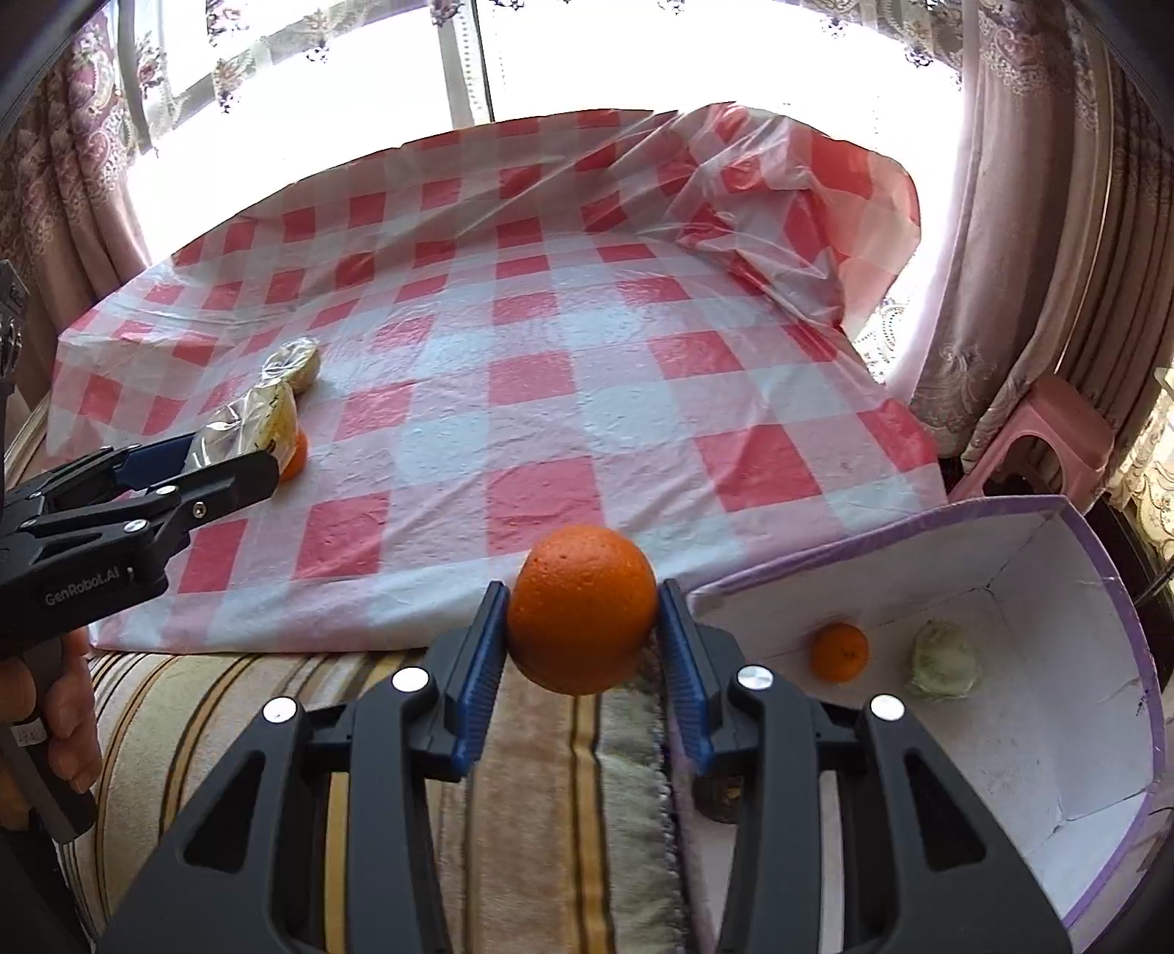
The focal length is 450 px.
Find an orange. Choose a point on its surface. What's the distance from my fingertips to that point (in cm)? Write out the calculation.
Where the fingertips would meet: pixel (589, 607), depth ≈ 12.9 cm
Orange: pixel (580, 617), depth ≈ 9.7 cm
Ahead = object depth − fingertip depth = 9.7 − 12.9 = -3.2 cm
Right of the fingertips ≈ -0.2 cm
Down from the fingertips ≈ -0.7 cm
Total distance = √(ahead² + right² + down²) = √((-3.2)² + (-0.2)² + (-0.7)²) = 3.3 cm
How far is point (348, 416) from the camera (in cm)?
29.2
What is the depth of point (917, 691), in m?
0.20
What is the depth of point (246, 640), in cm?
17.5
